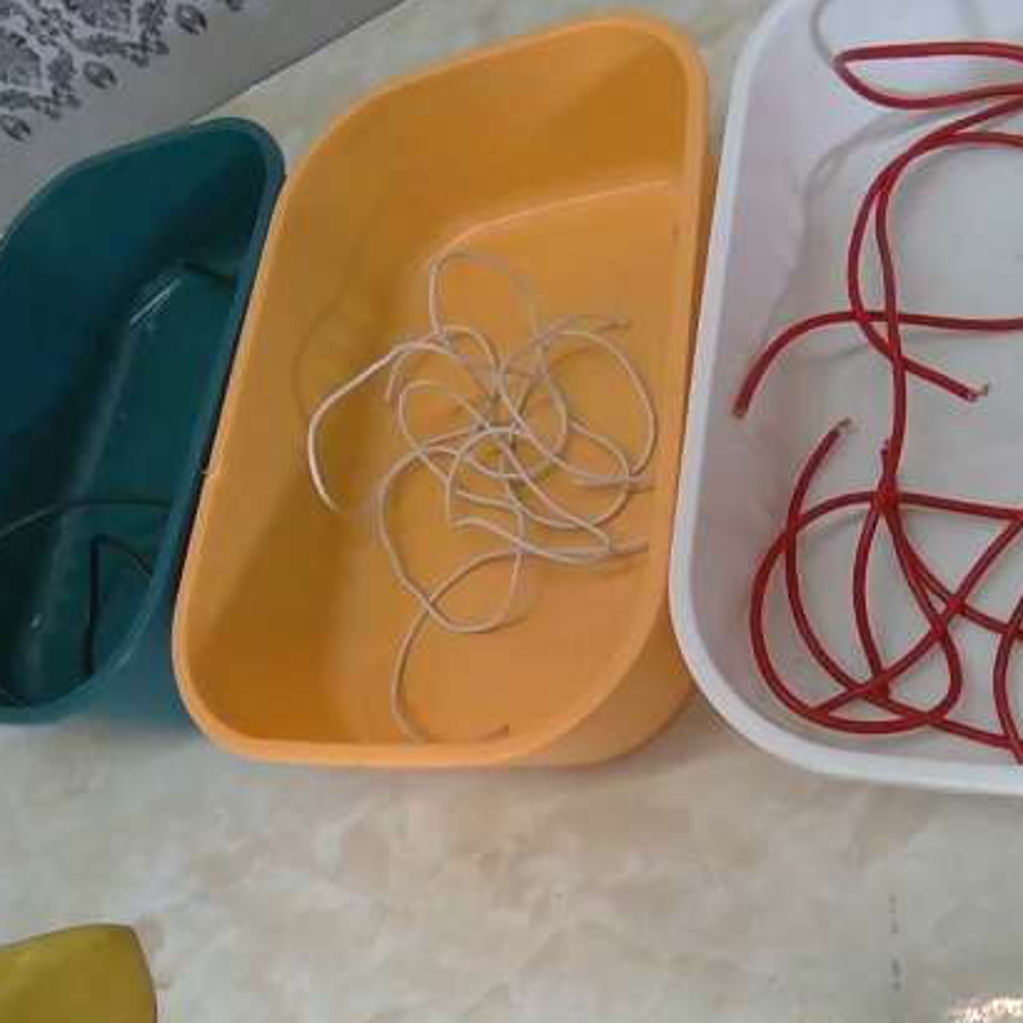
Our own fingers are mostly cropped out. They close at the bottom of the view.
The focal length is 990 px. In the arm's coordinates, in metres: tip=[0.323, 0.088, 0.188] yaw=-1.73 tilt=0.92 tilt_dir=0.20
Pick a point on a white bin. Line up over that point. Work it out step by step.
White bin: pixel (729, 620)
Going straight down, the gripper lands at: (930, 994)
Offset right in the image: about -0.032 m
Offset up in the image: about 0.088 m
Image right, in the arm's axes = (cos(yaw), sin(yaw)) = (cos(-1.73), sin(-1.73)) = (-0.159, -0.987)
Image up, in the arm's axes = (-sin(yaw), cos(yaw)) = (0.987, -0.159)
Move = offset right * image right + offset up * image up = -0.032 * (-0.159, -0.987) + 0.088 * (0.987, -0.159) = (0.092, 0.018) m
New position = tip + move = (0.323, 0.088) + (0.092, 0.018) = (0.415, 0.106) m
Distance to move = sqrt(0.092^2 + 0.018^2) = 0.094 m
Lined up already (within 0.02 m)? 0.094 >= 0.02, so no
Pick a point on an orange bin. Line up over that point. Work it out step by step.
Orange bin: pixel (280, 669)
Going straight down, the gripper lands at: (930, 994)
Offset right in the image: about -0.192 m
Offset up in the image: about 0.101 m
Image right, in the arm's axes = (cos(yaw), sin(yaw)) = (cos(-1.73), sin(-1.73)) = (-0.159, -0.987)
Image up, in the arm's axes = (-sin(yaw), cos(yaw)) = (0.987, -0.159)
Move = offset right * image right + offset up * image up = -0.192 * (-0.159, -0.987) + 0.101 * (0.987, -0.159) = (0.130, 0.173) m
New position = tip + move = (0.323, 0.088) + (0.130, 0.173) = (0.453, 0.261) m
Distance to move = sqrt(0.130^2 + 0.173^2) = 0.216 m
Lined up already (within 0.02 m)? 0.216 >= 0.02, so no
